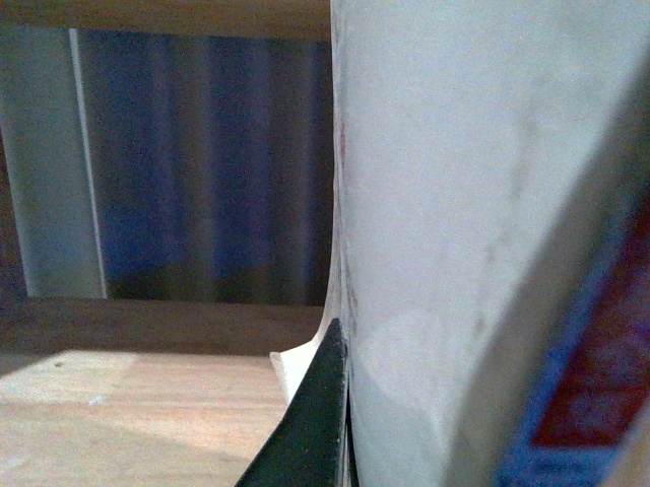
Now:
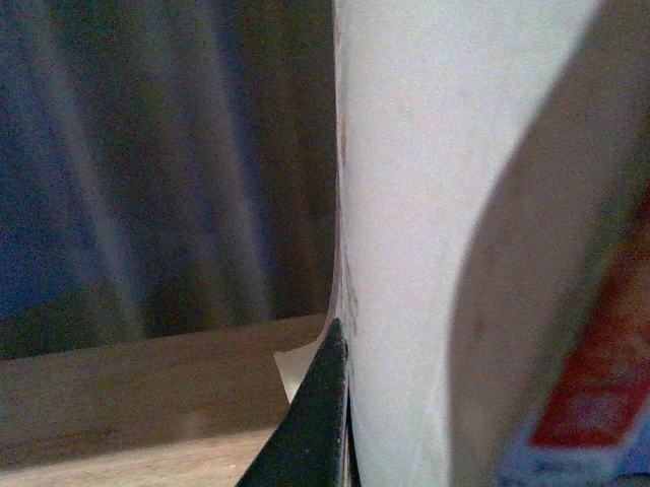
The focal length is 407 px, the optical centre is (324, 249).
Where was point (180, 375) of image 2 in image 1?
[242, 326]
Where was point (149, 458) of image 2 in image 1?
[231, 362]
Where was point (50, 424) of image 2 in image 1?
[164, 337]
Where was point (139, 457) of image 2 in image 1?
[225, 361]
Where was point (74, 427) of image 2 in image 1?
[180, 341]
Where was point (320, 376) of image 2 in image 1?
on the gripper
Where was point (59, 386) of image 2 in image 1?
[161, 318]
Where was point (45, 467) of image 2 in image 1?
[169, 356]
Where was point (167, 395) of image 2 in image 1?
[235, 334]
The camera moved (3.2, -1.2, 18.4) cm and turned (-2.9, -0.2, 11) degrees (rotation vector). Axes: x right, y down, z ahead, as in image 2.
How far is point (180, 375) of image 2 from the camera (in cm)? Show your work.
Same point in image 1: (242, 326)
Lens distortion: small
Without the rotation = (242, 326) rotated by (2.9, 0.2, -11) degrees = (258, 319)
Shift in x = 258 − 180 = 78 px
Pixels from centre = 258 − 324 = -66 px
Depth = (focal length × move right − pixels from centre × move ahead) ÷ shift = (407 × 3.2 − (-66) × 18.4) ÷ 78 = (1302.4 − (-1214.4)) ÷ 78 = 2516.8 ÷ 78 = 32.3 cm
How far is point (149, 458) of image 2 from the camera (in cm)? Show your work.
Same point in image 1: (231, 362)
Lens distortion: small
Without the rotation = (231, 362) rotated by (2.9, 0.2, -11) degrees = (255, 355)
Shift in x = 255 − 149 = 106 px
Pixels from centre = 255 − 324 = -69 px
Depth = (focal length × move right − pixels from centre × move ahead) ÷ shift = (407 × 3.2 − (-69) × 18.4) ÷ 106 = (1302.4 − (-1269.6)) ÷ 106 = 2572 ÷ 106 = 24.3 cm
